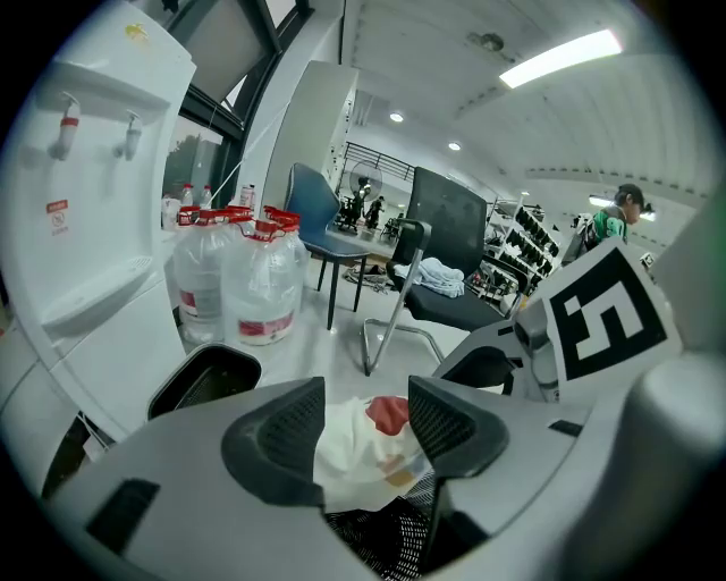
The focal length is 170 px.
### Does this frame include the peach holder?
nope

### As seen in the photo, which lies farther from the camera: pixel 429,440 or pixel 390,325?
pixel 390,325

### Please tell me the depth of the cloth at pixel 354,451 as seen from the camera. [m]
0.119

